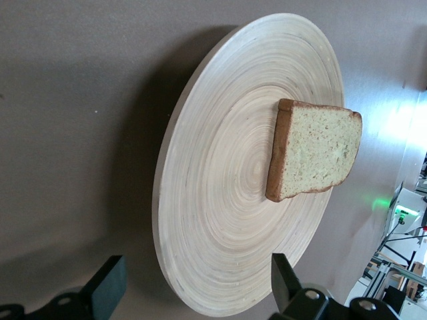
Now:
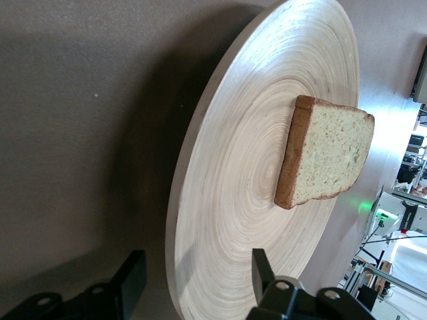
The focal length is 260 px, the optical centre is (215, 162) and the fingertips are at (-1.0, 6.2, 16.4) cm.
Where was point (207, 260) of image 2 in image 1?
[196, 244]
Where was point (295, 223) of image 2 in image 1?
[289, 216]
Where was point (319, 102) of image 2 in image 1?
[298, 104]
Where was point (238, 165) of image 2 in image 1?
[223, 163]
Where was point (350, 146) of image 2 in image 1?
[337, 142]
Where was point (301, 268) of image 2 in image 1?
[297, 258]
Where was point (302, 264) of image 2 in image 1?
[297, 254]
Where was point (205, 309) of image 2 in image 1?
[196, 285]
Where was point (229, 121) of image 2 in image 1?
[207, 125]
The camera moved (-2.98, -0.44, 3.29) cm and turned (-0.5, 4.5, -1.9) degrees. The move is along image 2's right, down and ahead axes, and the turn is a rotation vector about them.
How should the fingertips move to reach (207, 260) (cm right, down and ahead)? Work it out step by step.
Match in image 1: (196, 244)
Lens distortion: small
With the camera's turn undone = (196, 244) rotated by (0.5, -4.5, 1.9) degrees = (173, 241)
Parallax in x = 173 - 207 = -34 px
Pixels from centre = 173 - 215 = -42 px
Depth = (focal length · move right - pixels from centre · move ahead) / parallax = (260 · (-2.98) - (-42) · 3.29) / (-34) = (-774.8 - (-138.18)) / (-34) = -636.62 / (-34) = 18.7 cm
Right of the camera = (x - centre x) · depth / focal length = (207 - 215) · 18.7 / 260 = -0.6 cm
Down from the camera = (y - centre y) · depth / focal length = (260 - 162) · 18.7 / 260 = 7.0 cm
Offset = (right, down, depth) - fingertips = (-0.6, 7.0, 18.7) - (-1.0, 6.2, 16.4) = (0.4, 0.8, 2.3) cm
If I closed now, would that point be between the fingertips? no
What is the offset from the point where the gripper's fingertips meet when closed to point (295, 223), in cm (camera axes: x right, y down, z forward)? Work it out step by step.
Match in image 1: (289, 216)
Lens distortion: small
With the camera's turn undone = (289, 216) rotated by (0.5, -4.5, 1.9) degrees = (266, 215)
Parallax in x = 266 - 295 = -29 px
Pixels from centre = 266 - 215 = 51 px
Depth = (focal length · move right - pixels from centre · move ahead) / parallax = (260 · (-2.98) - 51 · 3.29) / (-29) = (-774.8 - 167.79) / (-29) = -942.59 / (-29) = 32.5 cm
Right of the camera = (x - centre x) · depth / focal length = (295 - 215) · 32.5 / 260 = 10.0 cm
Down from the camera = (y - centre y) · depth / focal length = (223 - 162) · 32.5 / 260 = 7.6 cm
Offset = (right, down, depth) - fingertips = (10.0, 7.6, 32.5) - (-1.0, 6.2, 16.4) = (11.0, 1.4, 16.1) cm
If I closed now, would that point be between the fingertips? no
